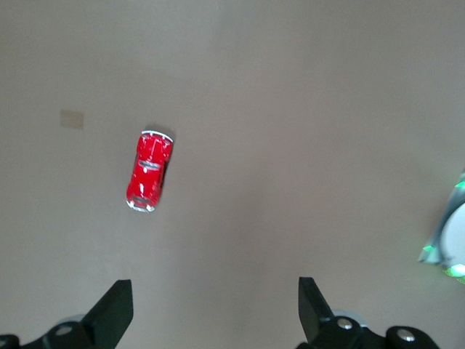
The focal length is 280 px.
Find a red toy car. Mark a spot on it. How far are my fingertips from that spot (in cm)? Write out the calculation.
Where the fingertips would meet: pixel (217, 284), depth ~ 16.4 cm
Red toy car: pixel (155, 145), depth ~ 38.5 cm
Forward = object depth - fingertip depth = 38.5 - 16.4 = 22.1 cm
Right of the fingertips ~ -9.8 cm
Down from the fingertips ~ -10.7 cm
Total distance = sqrt(forward**2 + right**2 + down**2) = sqrt(22.1**2 + (-9.8)**2 + (-10.7)**2) = 26.4 cm
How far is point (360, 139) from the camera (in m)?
0.46
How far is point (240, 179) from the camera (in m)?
0.44
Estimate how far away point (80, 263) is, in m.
0.43
